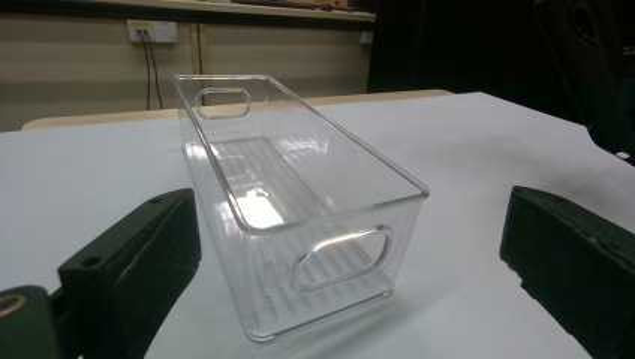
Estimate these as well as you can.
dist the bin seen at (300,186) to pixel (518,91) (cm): 117.8
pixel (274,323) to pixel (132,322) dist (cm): 11.7
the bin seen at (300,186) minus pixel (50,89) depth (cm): -88.8
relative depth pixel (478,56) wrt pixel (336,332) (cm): 110.3
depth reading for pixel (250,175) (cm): 31.2
